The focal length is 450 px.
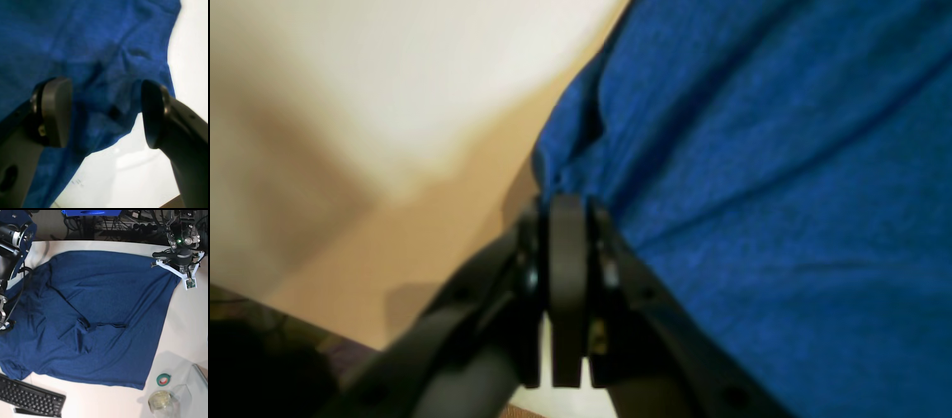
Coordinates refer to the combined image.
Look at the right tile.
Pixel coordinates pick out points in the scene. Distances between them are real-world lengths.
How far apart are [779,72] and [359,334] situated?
0.19m

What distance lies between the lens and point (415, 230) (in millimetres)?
179

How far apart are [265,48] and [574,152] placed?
0.15m

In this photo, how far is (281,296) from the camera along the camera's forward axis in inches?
7.44

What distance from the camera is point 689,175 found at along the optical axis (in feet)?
0.50

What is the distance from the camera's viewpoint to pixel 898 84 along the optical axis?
0.15m

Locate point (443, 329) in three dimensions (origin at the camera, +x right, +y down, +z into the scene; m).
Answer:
(-0.023, 0.021, 0.074)

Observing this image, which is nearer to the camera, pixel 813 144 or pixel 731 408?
pixel 731 408

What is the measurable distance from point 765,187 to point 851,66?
4.8 centimetres

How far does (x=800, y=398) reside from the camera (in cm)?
15.3

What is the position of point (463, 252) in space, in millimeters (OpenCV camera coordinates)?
(-47, 17, 175)

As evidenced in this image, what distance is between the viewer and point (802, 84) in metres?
0.15

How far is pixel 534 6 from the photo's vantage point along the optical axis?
17.5 cm

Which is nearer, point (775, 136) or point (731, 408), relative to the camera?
point (731, 408)

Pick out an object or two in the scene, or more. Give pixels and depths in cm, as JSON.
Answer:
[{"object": "table", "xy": [312, 55], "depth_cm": 19.2}, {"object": "t-shirt", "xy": [847, 196], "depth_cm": 15.4}]

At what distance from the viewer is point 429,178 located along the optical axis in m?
0.18

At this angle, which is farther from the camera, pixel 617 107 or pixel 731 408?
pixel 617 107

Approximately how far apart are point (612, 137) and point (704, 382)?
4.00 inches
